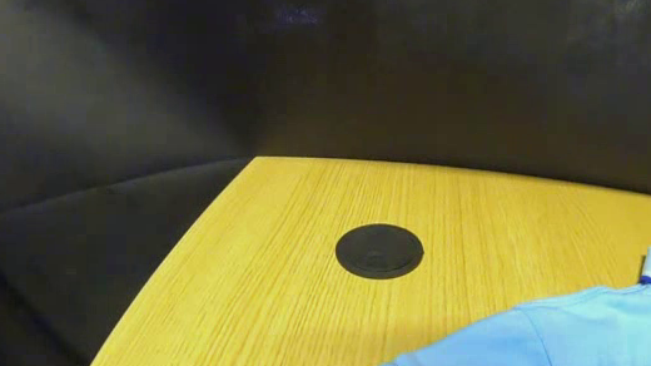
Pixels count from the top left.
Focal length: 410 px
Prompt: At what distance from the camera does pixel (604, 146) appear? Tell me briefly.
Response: The distance from the camera to pixel (604, 146) is 27.4 centimetres.

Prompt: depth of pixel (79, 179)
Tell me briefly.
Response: Pixel (79, 179) lies at roughly 34.8 centimetres from the camera.

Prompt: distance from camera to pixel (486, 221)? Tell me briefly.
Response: In this image, the depth of pixel (486, 221) is roughly 27.9 centimetres.

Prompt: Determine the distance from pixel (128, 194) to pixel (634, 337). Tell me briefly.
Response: Measured in 3D, the distance from pixel (128, 194) to pixel (634, 337) is 41.6 centimetres.

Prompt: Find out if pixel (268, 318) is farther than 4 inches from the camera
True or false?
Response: True.

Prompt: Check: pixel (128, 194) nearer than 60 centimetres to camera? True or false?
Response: True.

